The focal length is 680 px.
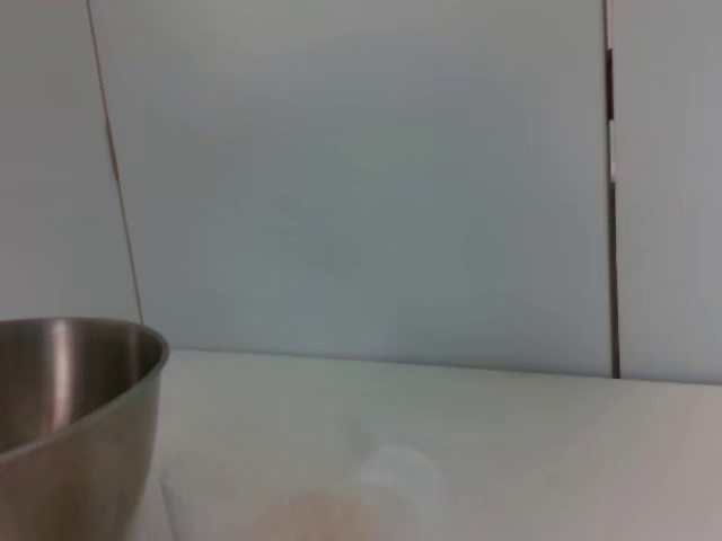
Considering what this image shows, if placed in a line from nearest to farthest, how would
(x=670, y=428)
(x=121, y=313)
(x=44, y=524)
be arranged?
(x=44, y=524)
(x=670, y=428)
(x=121, y=313)

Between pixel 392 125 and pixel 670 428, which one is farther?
pixel 392 125

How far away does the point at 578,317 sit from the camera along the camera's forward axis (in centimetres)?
44.6

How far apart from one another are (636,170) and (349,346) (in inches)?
9.50

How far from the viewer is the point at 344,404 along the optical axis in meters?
0.448

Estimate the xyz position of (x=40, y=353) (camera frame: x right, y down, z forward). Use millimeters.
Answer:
(-160, 40, 336)

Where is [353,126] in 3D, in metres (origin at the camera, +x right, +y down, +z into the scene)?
(-0.010, -0.102, 0.478)

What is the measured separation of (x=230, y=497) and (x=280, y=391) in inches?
5.52

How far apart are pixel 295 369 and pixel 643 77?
311 millimetres

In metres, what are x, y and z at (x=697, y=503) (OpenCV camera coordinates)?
(0.145, 0.102, 0.303)

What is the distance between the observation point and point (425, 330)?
49.5cm

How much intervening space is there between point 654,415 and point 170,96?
413 mm

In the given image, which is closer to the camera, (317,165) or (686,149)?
(686,149)

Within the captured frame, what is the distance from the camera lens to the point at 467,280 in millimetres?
471

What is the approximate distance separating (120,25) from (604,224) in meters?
0.399

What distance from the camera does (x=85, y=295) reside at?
636mm

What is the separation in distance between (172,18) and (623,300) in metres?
0.384

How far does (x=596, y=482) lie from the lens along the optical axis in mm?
328

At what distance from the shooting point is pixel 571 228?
1.420 ft

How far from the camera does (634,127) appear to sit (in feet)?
1.323

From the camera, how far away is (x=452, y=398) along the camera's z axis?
44.0cm

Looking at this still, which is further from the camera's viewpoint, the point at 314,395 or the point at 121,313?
the point at 121,313

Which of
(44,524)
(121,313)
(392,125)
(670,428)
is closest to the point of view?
(44,524)
